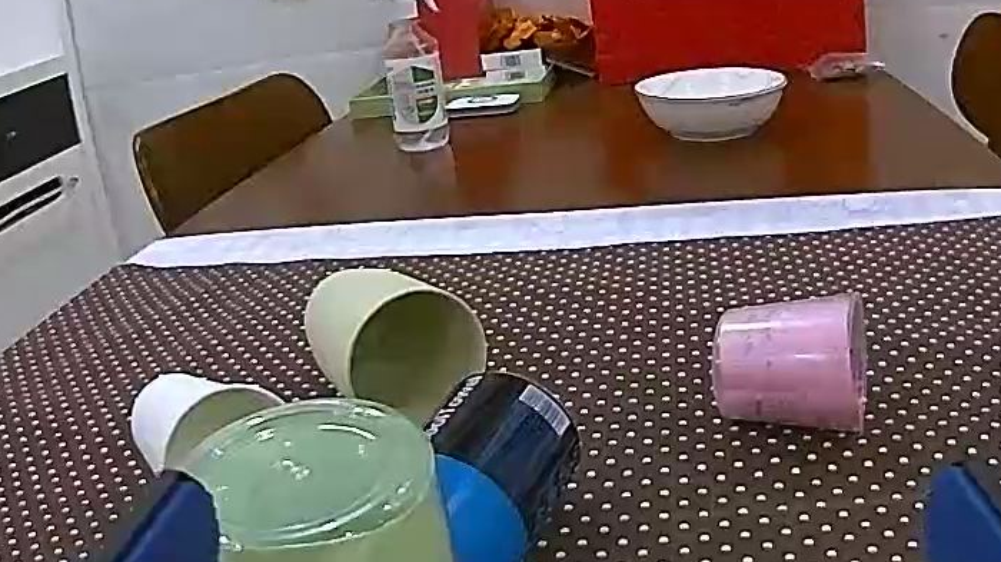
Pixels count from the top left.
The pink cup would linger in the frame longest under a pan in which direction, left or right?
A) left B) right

B

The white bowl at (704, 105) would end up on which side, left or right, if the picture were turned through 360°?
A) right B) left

A

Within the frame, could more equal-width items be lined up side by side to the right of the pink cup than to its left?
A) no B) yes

A

